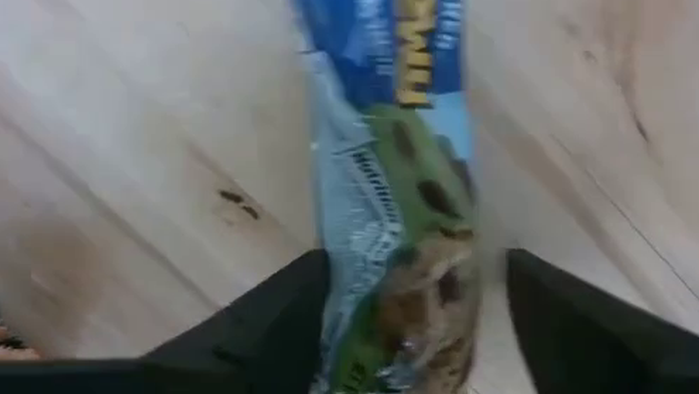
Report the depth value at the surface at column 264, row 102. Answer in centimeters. 10.2
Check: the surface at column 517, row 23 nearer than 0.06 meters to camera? no
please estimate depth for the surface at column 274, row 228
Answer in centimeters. 10.9
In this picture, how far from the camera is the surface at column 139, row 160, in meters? 0.107
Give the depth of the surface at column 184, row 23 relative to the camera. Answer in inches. 3.9
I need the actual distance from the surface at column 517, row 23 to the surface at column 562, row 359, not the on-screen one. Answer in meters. 0.068
